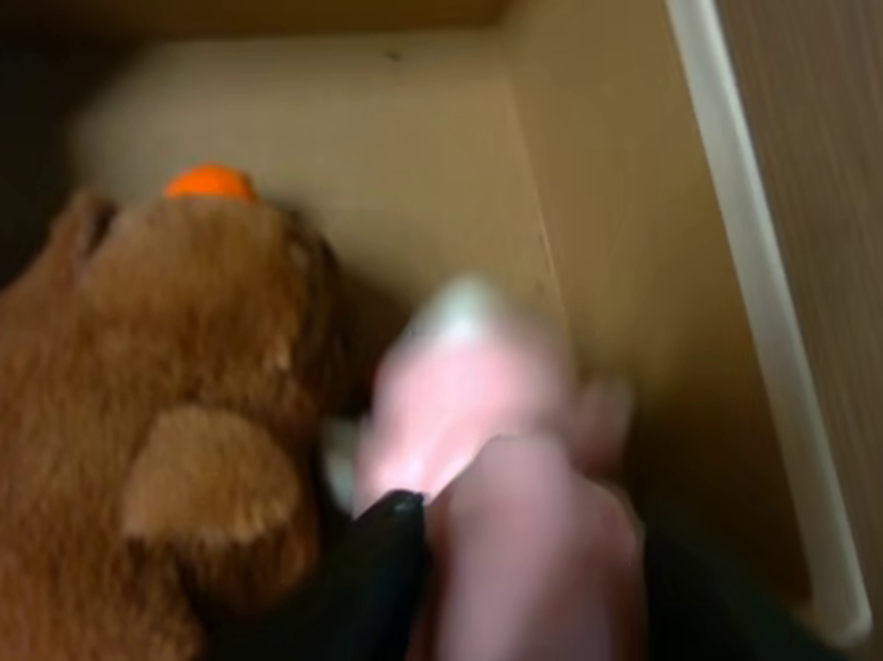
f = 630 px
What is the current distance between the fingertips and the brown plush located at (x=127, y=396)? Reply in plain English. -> Straight-line range from the fingertips to the brown plush located at (x=127, y=396): 7.2 centimetres.
